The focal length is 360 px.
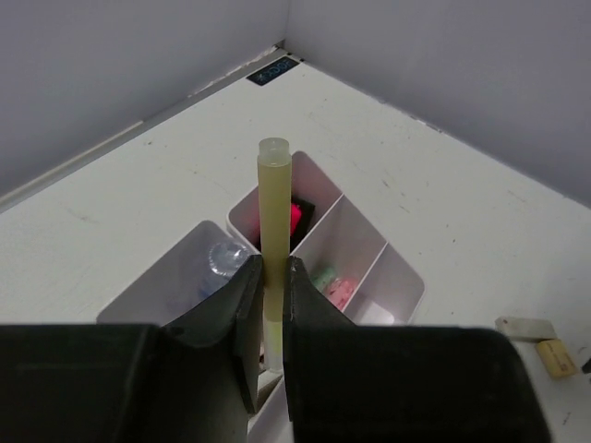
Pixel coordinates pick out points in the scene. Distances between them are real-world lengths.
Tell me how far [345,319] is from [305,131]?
0.46m

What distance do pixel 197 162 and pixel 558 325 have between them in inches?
17.55

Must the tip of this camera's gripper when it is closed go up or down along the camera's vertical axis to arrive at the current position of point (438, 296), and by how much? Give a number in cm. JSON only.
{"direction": "down", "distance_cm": 5.9}

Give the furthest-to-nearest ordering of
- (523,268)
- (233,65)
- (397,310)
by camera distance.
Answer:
1. (233,65)
2. (523,268)
3. (397,310)

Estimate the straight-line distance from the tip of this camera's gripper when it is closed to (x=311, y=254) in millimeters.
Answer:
168

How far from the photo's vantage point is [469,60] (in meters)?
0.53

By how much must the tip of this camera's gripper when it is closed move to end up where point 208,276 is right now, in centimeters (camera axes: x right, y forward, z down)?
(-4.4, 7.3, 1.5)

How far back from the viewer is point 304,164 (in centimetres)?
29.9

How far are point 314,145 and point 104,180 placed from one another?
0.27 metres

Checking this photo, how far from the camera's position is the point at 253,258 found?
0.14m

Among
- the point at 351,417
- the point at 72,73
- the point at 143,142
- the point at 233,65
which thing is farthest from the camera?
the point at 233,65

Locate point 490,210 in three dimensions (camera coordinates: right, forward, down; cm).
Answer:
(26.4, 47.0, -1.8)

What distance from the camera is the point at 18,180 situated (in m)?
0.40

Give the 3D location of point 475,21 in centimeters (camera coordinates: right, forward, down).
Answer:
(25.9, 49.7, -28.2)

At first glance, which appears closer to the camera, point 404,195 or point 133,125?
point 404,195

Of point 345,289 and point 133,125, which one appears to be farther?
point 133,125

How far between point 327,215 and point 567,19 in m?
0.43

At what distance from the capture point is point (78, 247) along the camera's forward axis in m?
0.36

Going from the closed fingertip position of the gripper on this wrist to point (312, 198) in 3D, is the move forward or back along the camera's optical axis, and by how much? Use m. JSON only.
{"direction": "forward", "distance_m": 0.173}

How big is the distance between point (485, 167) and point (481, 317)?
0.822 ft

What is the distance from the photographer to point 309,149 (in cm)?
49.8

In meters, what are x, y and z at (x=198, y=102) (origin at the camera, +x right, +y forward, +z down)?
(-0.132, 0.529, -0.179)

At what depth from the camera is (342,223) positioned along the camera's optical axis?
320mm

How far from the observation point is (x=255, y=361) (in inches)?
3.78

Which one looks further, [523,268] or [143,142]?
[143,142]

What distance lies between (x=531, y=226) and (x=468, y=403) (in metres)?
0.53

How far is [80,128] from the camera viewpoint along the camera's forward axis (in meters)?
0.44
